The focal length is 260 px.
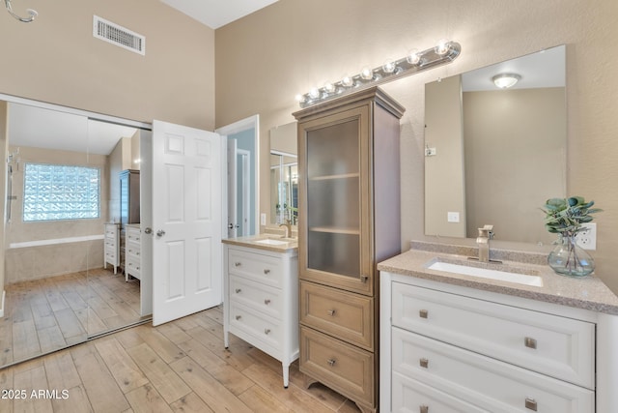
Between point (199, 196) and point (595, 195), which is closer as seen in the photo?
point (595, 195)

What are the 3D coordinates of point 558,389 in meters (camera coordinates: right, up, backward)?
(0.89, -0.65, -0.94)

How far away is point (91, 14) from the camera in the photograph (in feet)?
7.81

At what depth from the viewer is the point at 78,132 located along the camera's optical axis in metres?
2.39

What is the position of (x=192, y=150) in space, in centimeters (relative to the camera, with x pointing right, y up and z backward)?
(-130, 63, -294)

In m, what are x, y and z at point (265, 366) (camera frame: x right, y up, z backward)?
(-0.34, -1.23, -2.03)

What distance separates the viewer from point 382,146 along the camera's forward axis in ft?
5.10

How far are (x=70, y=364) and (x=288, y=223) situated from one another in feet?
6.53

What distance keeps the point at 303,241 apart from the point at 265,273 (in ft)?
1.34

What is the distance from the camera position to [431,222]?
5.56 feet

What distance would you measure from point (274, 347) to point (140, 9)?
11.3ft

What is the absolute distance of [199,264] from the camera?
299cm

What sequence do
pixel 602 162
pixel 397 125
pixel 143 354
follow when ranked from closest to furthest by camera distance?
pixel 602 162
pixel 397 125
pixel 143 354

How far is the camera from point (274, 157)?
2.63m

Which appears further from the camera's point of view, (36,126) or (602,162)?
(36,126)

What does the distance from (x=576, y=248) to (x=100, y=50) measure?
148 inches

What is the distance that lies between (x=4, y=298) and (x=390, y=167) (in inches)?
123

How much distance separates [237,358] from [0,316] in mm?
1909

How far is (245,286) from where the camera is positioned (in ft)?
6.77

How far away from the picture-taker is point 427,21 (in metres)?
1.71

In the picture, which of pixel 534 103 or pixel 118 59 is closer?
pixel 534 103

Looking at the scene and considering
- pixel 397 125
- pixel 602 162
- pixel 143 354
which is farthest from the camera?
pixel 143 354

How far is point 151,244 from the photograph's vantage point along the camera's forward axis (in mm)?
2836
